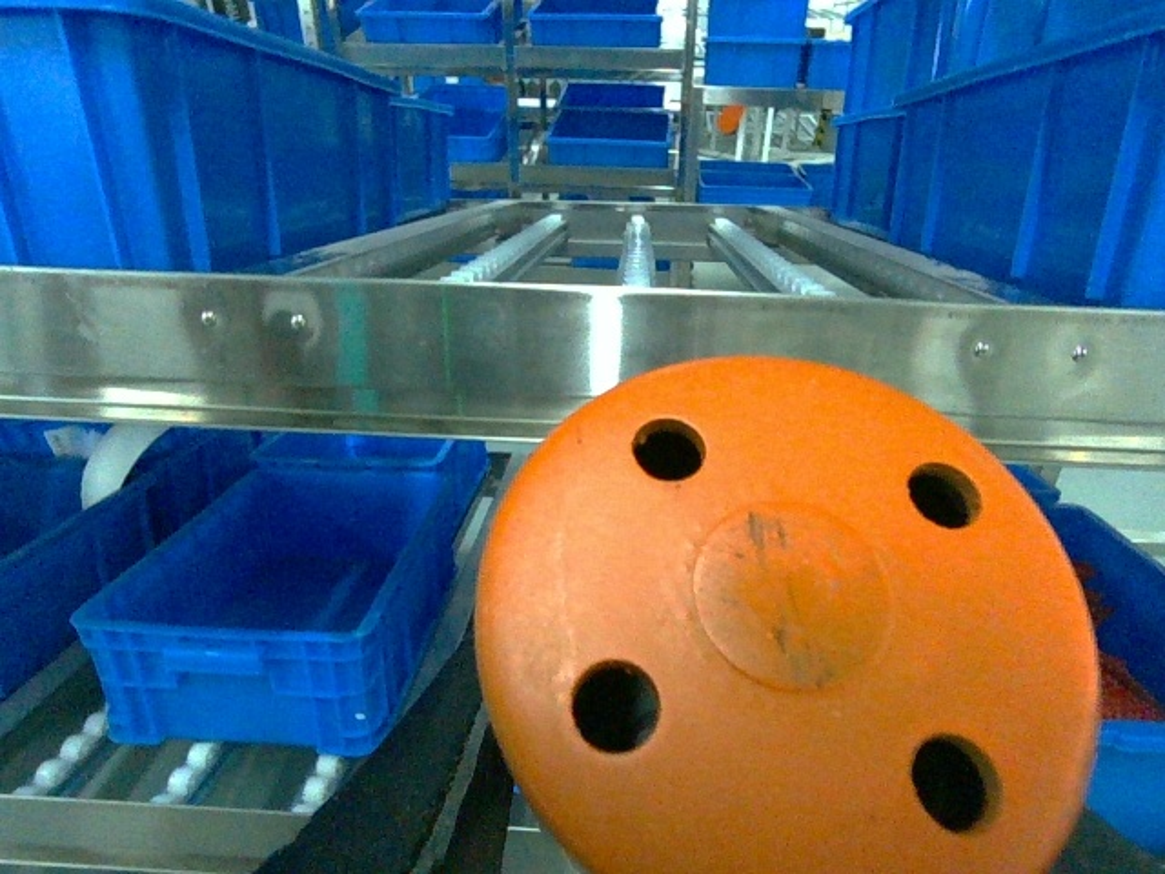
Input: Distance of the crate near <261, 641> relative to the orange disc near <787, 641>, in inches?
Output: 30.4 inches
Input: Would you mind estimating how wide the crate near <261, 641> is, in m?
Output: 0.412 meters
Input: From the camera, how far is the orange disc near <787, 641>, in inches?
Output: 2.8 inches
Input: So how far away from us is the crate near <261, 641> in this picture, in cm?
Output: 73.5 centimeters
